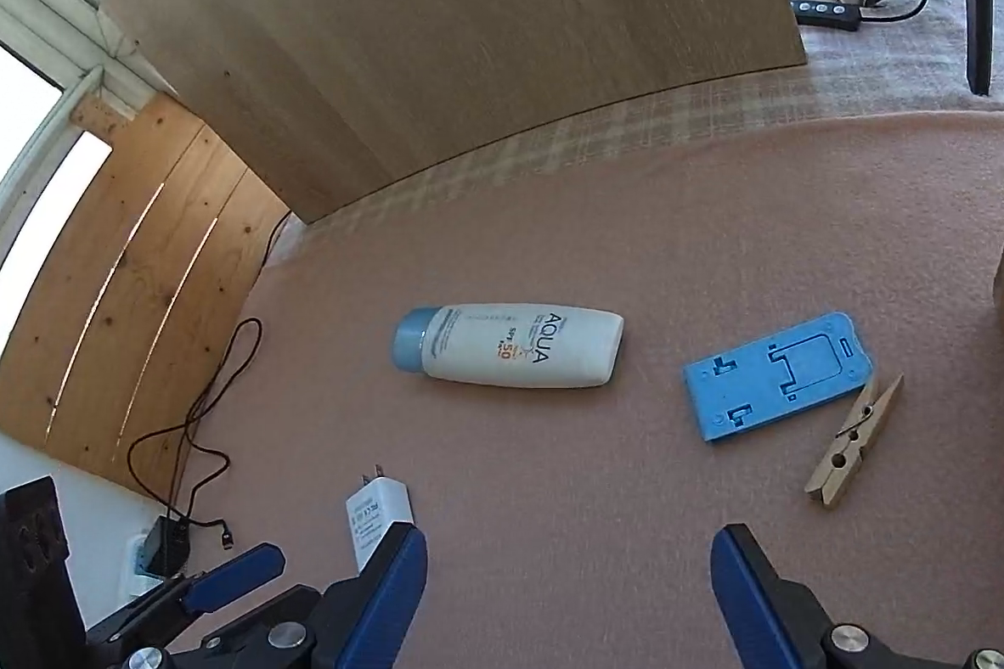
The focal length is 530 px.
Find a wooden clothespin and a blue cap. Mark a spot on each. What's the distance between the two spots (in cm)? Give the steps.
Wooden clothespin: pixel (852, 444), depth ≈ 17.2 cm
Blue cap: pixel (413, 340), depth ≈ 29.4 cm
Difference in the image plane ≈ 19.9 cm
Depth difference = 29.4 − 17.2 = 12.2 cm
Straight-line distance = √(difference in the image plane² + depth difference²) = √(19.9² + 12.2²) = 23.3 cm
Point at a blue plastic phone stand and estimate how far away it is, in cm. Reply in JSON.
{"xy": [775, 378], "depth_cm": 20.2}
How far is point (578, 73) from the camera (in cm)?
32.6
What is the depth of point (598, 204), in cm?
30.4
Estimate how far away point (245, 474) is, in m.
0.403
